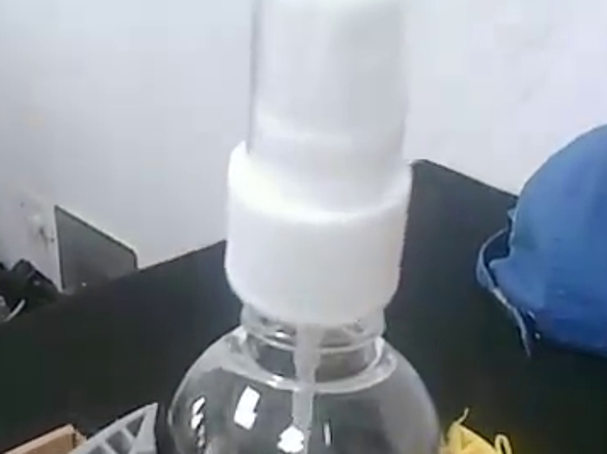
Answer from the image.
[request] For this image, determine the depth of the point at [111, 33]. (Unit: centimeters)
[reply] 111.6 cm
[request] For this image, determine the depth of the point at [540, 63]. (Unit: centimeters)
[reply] 69.5 cm
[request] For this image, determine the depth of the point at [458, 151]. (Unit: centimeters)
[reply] 77.4 cm
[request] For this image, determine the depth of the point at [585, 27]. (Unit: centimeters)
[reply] 66.1 cm
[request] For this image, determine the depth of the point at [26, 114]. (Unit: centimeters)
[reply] 135.4 cm
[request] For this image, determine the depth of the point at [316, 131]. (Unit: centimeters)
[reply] 8.9 cm
